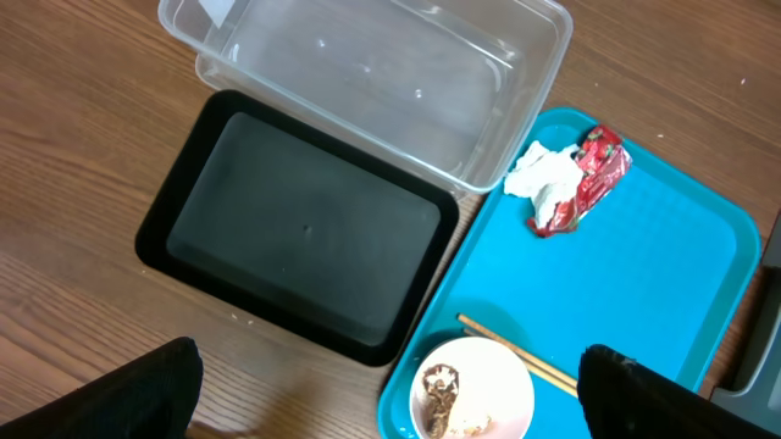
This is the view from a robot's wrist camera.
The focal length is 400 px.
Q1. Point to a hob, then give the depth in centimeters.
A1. can't see any hob

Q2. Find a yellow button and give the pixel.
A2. not found

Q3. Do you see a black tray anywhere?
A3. yes

